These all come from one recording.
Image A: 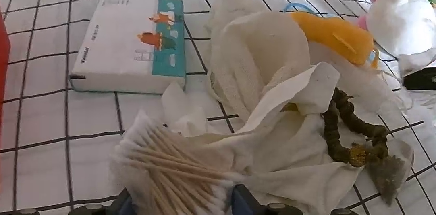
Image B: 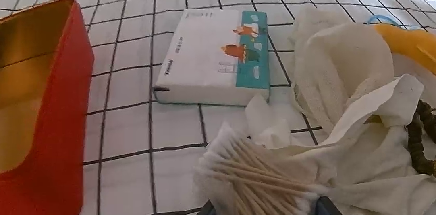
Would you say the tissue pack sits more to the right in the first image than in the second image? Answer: no
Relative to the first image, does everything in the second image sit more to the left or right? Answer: right
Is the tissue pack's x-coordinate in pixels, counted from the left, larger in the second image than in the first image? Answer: yes
